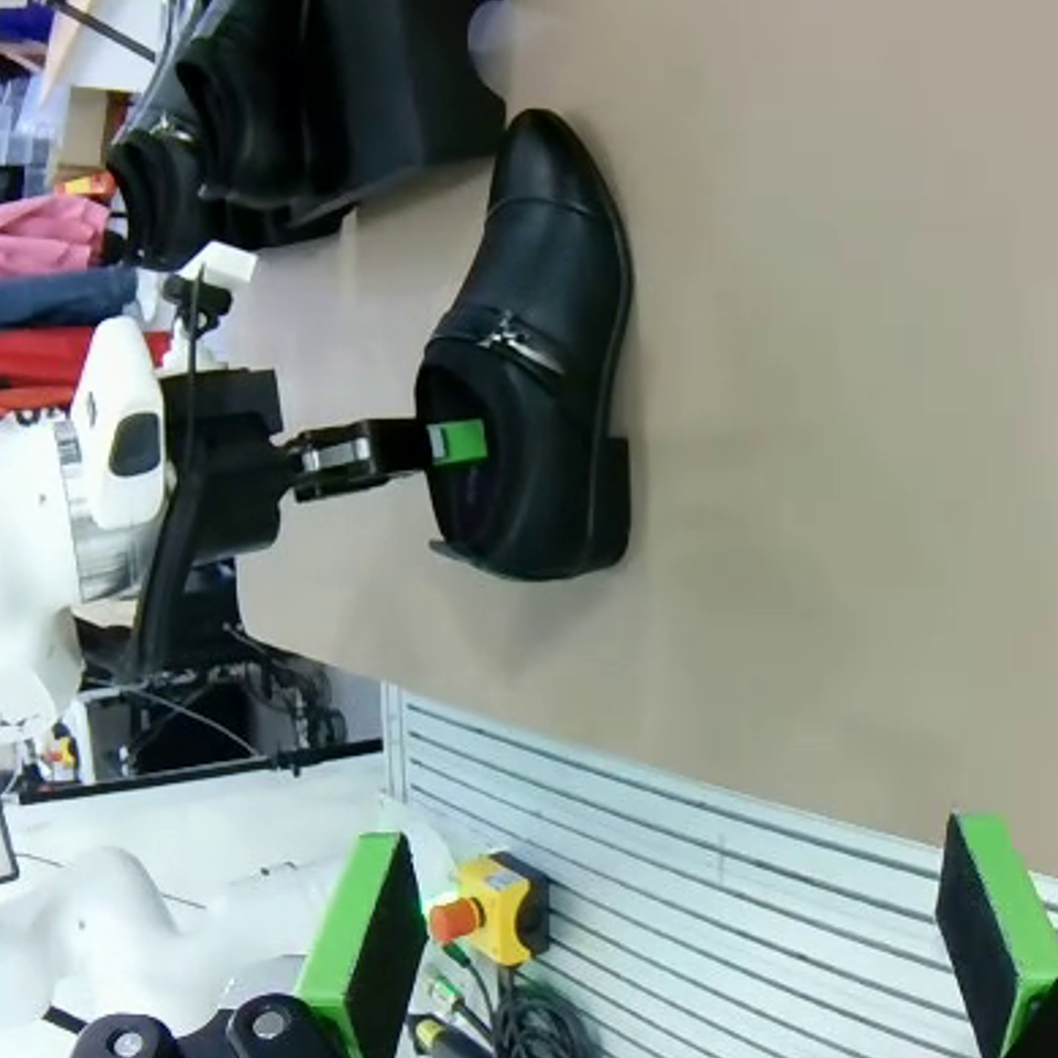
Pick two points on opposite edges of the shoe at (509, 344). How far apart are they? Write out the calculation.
Real size: about 10.3 cm
Edge pixels: (428, 344), (621, 344)
Apparent size = 621 - 428 = 193 px
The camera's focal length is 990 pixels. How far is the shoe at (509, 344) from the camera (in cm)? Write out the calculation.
Distance from the camera = focal length * real size / apparent size = 990 * 10.3 / 193 = 52.8 cm
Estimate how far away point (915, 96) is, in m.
0.385
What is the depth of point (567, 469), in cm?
50.0
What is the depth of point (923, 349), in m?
0.398
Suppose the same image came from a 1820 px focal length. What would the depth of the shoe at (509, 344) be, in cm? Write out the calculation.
Distance from the camera = focal length * real size / apparent size = 1820 * 10.3 / 193 = 97.1 cm
